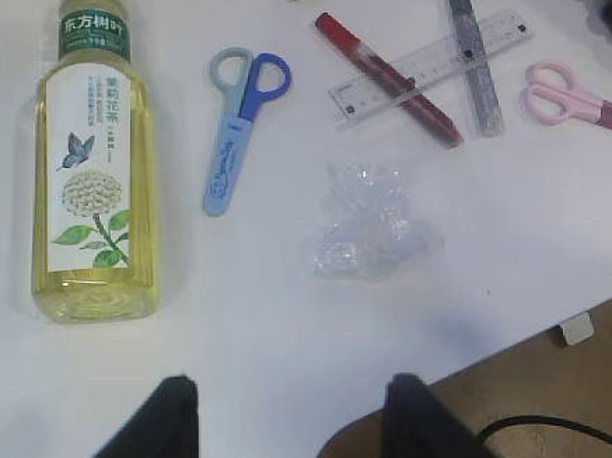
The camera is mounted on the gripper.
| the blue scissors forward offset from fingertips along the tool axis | 331 millimeters |
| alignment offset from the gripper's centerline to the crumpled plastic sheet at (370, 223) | right 52 millimeters; down 69 millimeters |
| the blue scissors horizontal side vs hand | left |
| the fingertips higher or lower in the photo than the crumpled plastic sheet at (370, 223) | lower |
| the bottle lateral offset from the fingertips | left 96 millimeters |
